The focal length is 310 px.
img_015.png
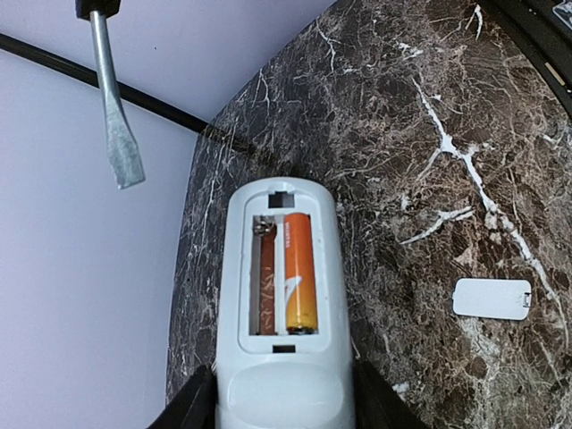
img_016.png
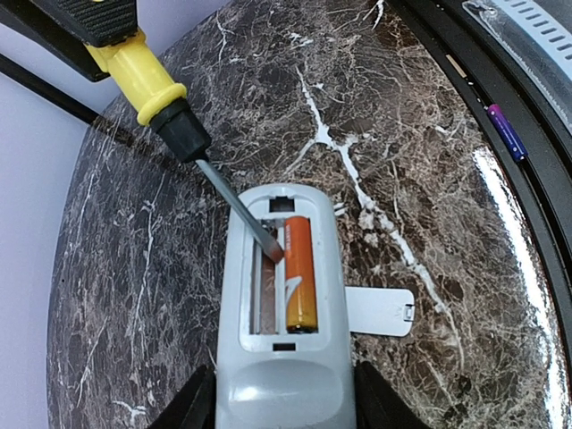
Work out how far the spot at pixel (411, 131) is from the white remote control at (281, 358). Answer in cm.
about 17.9 centimeters
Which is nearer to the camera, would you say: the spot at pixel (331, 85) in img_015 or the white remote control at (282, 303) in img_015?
the white remote control at (282, 303) in img_015
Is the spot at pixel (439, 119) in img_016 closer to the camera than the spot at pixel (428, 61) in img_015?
yes
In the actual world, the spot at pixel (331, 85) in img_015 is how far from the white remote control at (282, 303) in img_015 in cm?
about 38.6 centimeters
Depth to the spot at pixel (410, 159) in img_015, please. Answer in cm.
about 27.3 centimeters
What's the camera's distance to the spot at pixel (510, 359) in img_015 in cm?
about 15.2 centimeters
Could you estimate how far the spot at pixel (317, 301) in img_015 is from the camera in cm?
about 9.5 centimeters
